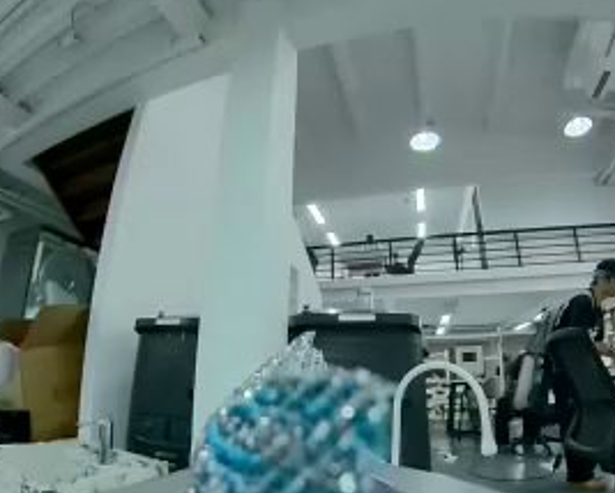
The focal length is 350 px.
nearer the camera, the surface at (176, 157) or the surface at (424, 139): surface at (176, 157)
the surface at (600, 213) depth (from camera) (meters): 5.1
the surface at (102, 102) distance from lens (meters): 2.0
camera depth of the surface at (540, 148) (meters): 5.3
